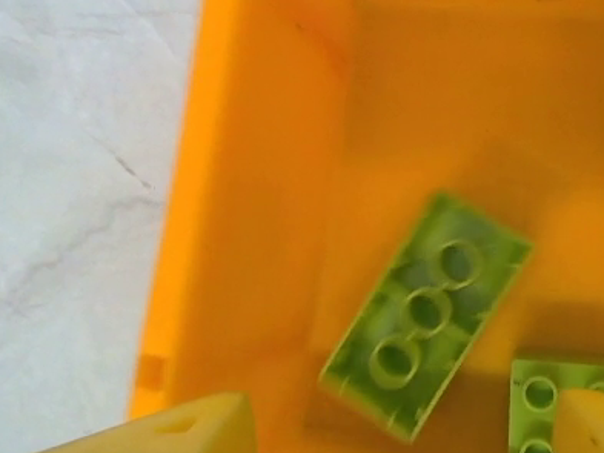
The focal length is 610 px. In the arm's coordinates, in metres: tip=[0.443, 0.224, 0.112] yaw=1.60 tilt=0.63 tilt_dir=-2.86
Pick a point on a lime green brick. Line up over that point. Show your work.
Lime green brick: pixel (411, 335)
Where the gripper would land: (449, 364)
Offset right in the image: about -0.011 m
Offset up in the image: about 0.007 m
Image right, in the arm's axes = (cos(yaw), sin(yaw)) = (cos(1.60), sin(1.60)) = (-0.029, 1.000)
Image up, in the arm's axes = (-sin(yaw), cos(yaw)) = (-1.000, -0.029)
Move = offset right * image right + offset up * image up = -0.011 * (-0.029, 1.000) + 0.007 * (-1.000, -0.029) = (-0.007, -0.011) m
Target = tip + move = (0.443, 0.224) + (-0.007, -0.011) = (0.436, 0.213) m
Length of the move = sqrt((-0.007)^2 + (-0.011)^2) = 0.013 m
Lined up to begin with (within 0.02 m)? 0.013 < 0.02, so yes
